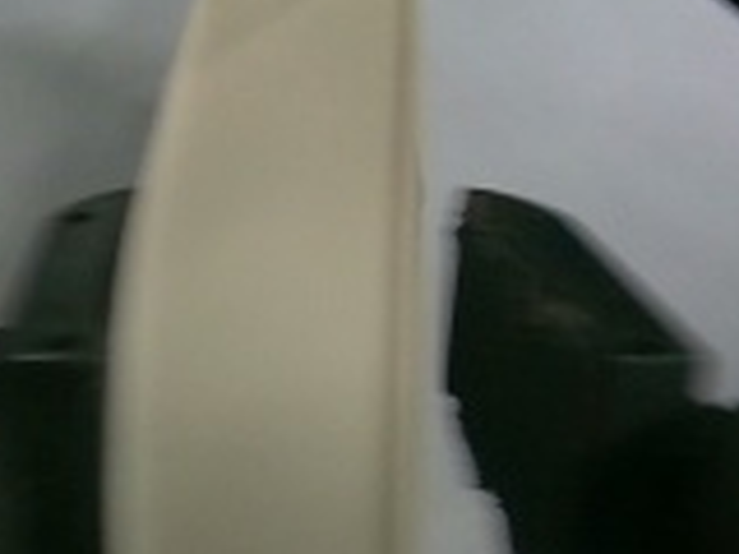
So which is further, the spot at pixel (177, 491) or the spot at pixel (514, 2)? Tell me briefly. The spot at pixel (514, 2), I'd say.
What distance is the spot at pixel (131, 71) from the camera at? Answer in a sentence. I'd say 8.5 in.
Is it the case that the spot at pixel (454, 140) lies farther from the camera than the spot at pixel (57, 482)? Yep
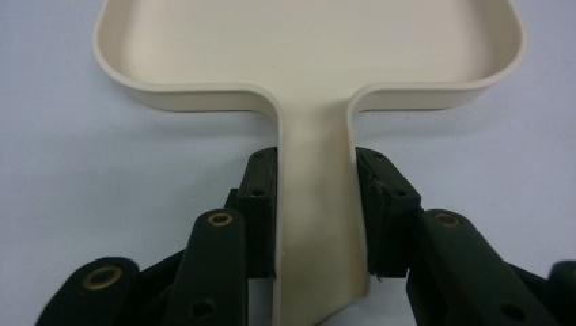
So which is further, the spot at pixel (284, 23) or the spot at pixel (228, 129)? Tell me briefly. The spot at pixel (284, 23), I'd say.
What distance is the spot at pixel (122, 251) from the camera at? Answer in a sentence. I'd say 3.8 in.
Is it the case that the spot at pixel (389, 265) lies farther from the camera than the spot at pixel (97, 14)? Nope
